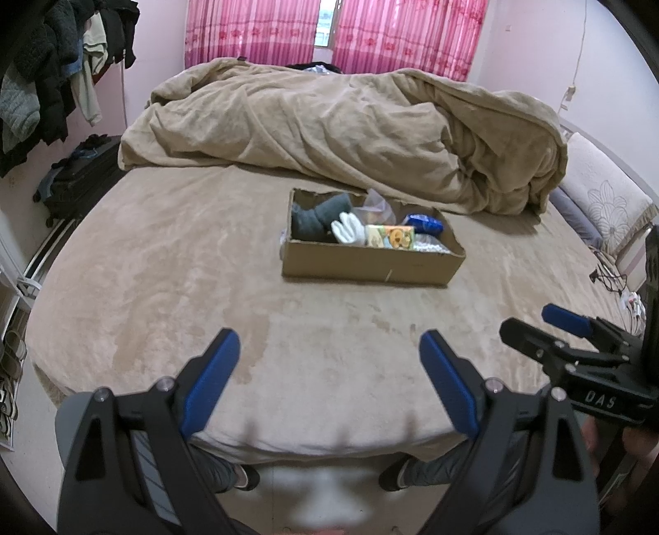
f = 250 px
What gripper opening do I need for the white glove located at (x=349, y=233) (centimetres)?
Around 4.3 centimetres, I'd say.

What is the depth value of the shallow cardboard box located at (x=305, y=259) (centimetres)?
Somewhere near 30.8 centimetres.

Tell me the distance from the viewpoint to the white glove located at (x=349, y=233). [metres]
I'd say 0.305 metres.

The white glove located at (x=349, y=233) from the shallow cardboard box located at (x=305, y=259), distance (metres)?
Looks like 0.062 metres.

